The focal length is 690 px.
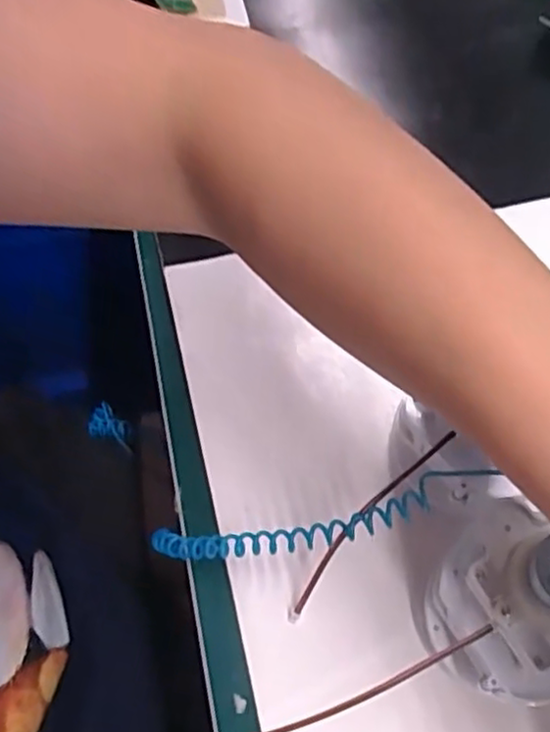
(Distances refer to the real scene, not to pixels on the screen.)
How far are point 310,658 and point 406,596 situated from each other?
0.154 feet

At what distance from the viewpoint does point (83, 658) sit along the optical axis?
0.405 metres

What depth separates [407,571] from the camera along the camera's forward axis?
273mm

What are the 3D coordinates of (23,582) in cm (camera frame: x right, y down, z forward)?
(-12.4, 11.0, 35.1)

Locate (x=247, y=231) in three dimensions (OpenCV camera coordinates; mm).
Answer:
(-7, -38, 217)

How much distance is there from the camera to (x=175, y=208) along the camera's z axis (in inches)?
8.89

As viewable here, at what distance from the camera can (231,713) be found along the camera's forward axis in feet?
0.849

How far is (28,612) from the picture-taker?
354 millimetres

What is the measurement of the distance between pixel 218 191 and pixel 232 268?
5.38 inches

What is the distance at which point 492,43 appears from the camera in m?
0.433

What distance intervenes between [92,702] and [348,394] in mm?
247

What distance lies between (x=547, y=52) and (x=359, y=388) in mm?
237

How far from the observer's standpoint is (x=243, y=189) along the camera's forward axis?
0.677 ft

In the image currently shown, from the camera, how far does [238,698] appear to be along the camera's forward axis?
0.854 ft

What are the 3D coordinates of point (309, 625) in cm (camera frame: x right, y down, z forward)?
(1.4, 10.7, 27.0)

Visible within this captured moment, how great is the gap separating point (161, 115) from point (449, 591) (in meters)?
0.178

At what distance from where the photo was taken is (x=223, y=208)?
21.7 centimetres

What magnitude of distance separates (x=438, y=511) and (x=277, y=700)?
0.329ft
